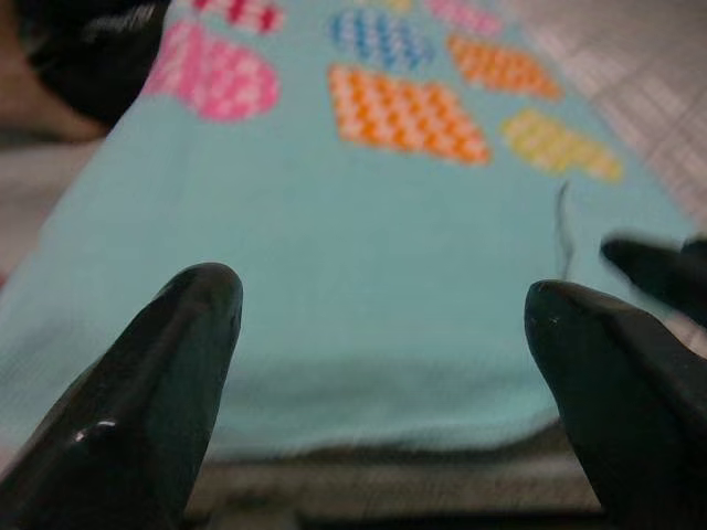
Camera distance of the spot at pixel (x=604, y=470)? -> 7.3 centimeters
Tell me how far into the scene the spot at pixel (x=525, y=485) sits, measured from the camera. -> 31.1 centimeters
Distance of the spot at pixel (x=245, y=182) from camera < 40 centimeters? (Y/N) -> Y
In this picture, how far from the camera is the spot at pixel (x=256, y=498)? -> 28.9 centimeters
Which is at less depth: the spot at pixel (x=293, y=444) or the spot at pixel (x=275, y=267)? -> The spot at pixel (x=293, y=444)
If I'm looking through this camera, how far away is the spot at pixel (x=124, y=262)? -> 21.9 centimeters
